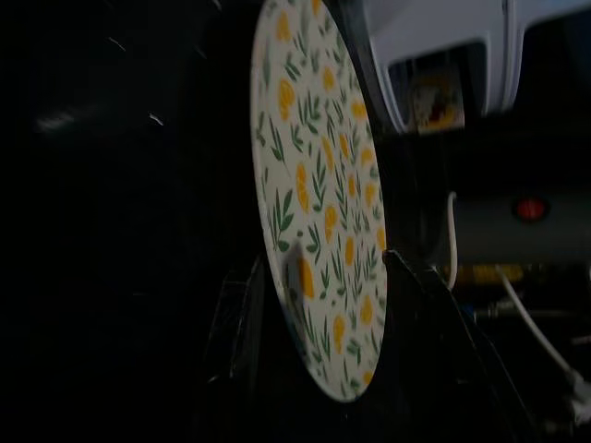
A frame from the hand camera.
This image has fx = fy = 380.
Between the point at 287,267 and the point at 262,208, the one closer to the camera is the point at 262,208.
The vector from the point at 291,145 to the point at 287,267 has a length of 2.2 in.
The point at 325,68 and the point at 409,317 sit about 6.5 in from each other.
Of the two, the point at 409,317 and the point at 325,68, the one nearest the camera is the point at 409,317.
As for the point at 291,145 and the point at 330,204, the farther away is the point at 330,204.
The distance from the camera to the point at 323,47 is 8.1 in.
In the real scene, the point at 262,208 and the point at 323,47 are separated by 5.5 in, point to point.
